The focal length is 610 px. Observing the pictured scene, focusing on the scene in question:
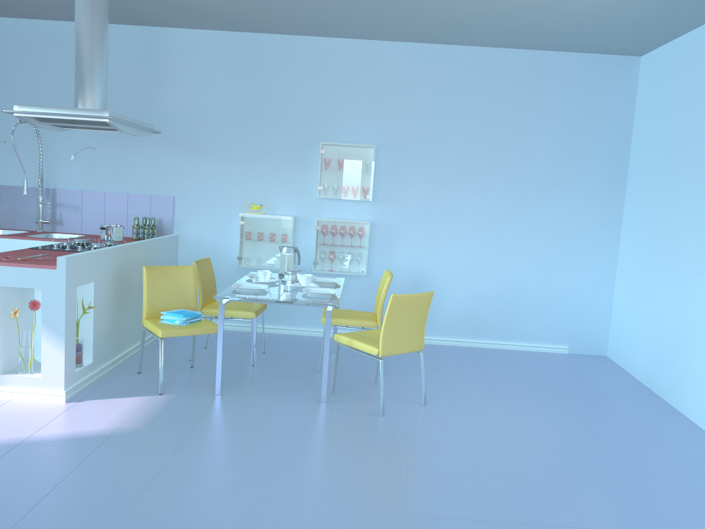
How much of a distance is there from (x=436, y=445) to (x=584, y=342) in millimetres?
2670

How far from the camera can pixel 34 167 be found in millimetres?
5184

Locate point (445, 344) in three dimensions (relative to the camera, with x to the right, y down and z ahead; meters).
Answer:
(0.80, 0.68, 5.26)

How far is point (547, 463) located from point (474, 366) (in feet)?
5.56

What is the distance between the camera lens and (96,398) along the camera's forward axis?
3442mm

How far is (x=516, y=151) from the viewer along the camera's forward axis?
16.7ft

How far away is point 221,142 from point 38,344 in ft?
7.34

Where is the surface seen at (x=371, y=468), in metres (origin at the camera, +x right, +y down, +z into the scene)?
(0.09, 0.93, 2.79)

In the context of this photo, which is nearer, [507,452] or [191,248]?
[507,452]

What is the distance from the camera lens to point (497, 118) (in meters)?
5.05

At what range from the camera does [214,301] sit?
4.57 m

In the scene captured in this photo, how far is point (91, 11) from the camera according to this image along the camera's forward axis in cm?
396

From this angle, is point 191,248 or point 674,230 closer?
point 674,230

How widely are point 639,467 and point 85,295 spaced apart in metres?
3.17

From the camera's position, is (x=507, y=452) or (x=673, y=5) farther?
(x=673, y=5)

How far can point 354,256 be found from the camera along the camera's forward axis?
5047 mm

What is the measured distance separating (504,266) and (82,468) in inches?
144

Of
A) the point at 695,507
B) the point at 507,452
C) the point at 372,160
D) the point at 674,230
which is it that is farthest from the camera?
the point at 372,160

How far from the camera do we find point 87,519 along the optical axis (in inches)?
87.4

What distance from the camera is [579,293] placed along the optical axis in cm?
519

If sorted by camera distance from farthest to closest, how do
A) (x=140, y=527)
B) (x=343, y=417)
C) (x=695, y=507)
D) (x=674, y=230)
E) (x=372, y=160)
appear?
1. (x=372, y=160)
2. (x=674, y=230)
3. (x=343, y=417)
4. (x=695, y=507)
5. (x=140, y=527)

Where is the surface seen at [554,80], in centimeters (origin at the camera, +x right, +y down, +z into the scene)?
(166, -150, 501)

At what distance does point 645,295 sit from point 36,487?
409 cm
